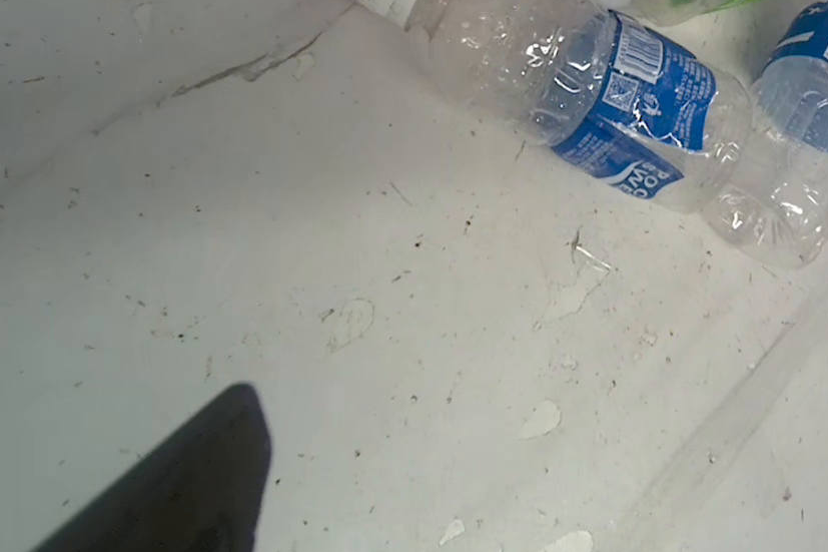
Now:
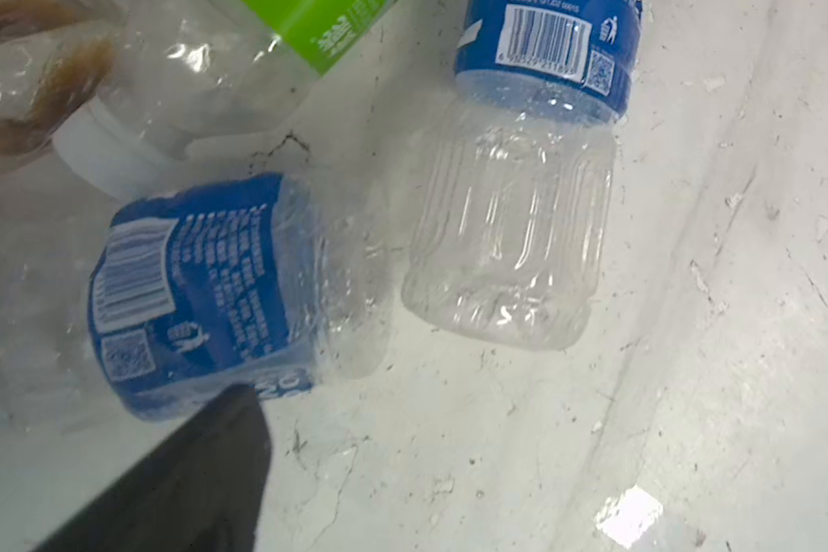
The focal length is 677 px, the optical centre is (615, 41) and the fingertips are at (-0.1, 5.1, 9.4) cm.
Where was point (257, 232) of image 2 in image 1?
[708, 72]
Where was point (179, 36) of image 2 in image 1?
out of view
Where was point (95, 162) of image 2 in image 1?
out of view
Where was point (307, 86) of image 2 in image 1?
[700, 14]
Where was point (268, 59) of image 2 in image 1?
out of view
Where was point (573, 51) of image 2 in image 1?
out of view
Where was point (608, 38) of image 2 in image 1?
out of view
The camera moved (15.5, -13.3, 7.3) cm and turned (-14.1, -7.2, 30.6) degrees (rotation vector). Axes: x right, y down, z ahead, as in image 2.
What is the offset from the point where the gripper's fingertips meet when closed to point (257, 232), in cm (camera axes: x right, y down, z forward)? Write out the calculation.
Match in image 1: (708, 72)
Lens distortion: small
With the camera's turn undone = (708, 72) rotated by (14.1, 7.2, -30.6) degrees = (755, -168)
Parallax in x = 755 - 257 = 498 px
Pixels from centre = 755 - 615 = 140 px
Depth = (focal length * move right - pixels from centre * move ahead) / parallax = (677 * 15.5 - 140 * 7.3) / 498 = (10493.5 - 1022) / 498 = 9471.5 / 498 = 19.0 cm
Right of the camera ≈ -10.1 cm
Down from the camera ≈ 5.0 cm
From the fingertips = (right, down, depth) - fingertips = (-10.1, 5.0, 19.0) - (-0.1, 5.1, 9.4) = (-10.0, -0.1, 9.6) cm
Between the fingers? no
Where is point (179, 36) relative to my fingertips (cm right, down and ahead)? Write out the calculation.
Match in image 1: out of view, so can't triangulate
Estimated depth ≈ 20.8 cm
Right of the camera = (x - centre x) * depth / focal length = (179 - 615) * 20.8 / 677 = -13.4 cm
Down from the camera = (y - centre y) * depth / focal length = (36 - 41) * 20.8 / 677 = -0.2 cm
From the fingertips = (right, down, depth) - fingertips = (-13.4, -0.2, 20.8) - (-0.1, 5.1, 9.4) = (-13.3, -5.3, 11.4) cm
Between the fingers? no
